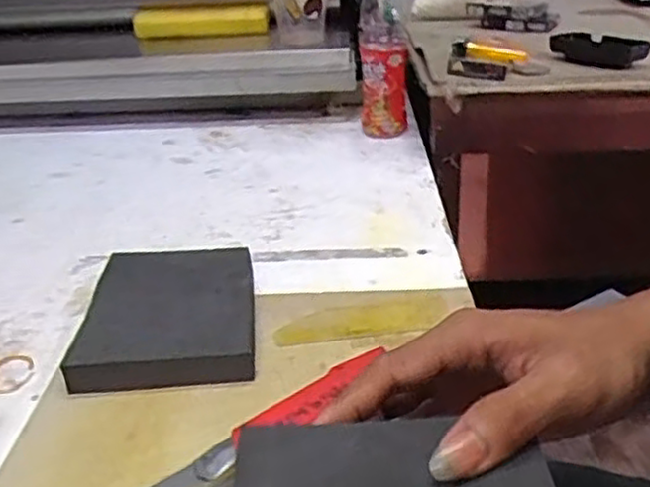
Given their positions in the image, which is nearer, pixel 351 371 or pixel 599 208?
pixel 351 371

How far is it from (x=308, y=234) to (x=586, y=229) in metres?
0.822

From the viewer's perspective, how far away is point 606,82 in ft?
2.479

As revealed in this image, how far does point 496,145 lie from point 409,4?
0.469m

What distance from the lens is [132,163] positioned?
90.4 centimetres

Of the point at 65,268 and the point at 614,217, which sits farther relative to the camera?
the point at 614,217

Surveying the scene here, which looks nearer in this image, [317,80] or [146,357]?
[146,357]

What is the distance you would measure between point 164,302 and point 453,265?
0.743ft

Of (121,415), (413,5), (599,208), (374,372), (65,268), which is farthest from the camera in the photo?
(599,208)

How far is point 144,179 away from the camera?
837 mm

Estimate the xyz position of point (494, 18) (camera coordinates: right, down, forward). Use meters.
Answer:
(0.249, -0.330, 1.063)

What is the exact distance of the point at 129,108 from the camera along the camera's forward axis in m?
1.111

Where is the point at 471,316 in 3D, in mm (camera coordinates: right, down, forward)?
(63, 31, 314)

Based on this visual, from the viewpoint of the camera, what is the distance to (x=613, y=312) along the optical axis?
31.6cm

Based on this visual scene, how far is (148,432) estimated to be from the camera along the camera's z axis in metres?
0.423

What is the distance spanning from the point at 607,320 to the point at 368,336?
209 millimetres

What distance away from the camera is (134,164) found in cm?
90.0

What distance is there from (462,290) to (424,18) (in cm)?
76.2

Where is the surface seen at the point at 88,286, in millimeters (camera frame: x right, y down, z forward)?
(-195, 36, 601)

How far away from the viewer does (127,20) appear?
1203 mm

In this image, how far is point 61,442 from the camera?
0.418m

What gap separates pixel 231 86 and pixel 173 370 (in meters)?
0.649

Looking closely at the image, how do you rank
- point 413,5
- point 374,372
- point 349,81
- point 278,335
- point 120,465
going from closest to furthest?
1. point 374,372
2. point 120,465
3. point 278,335
4. point 349,81
5. point 413,5
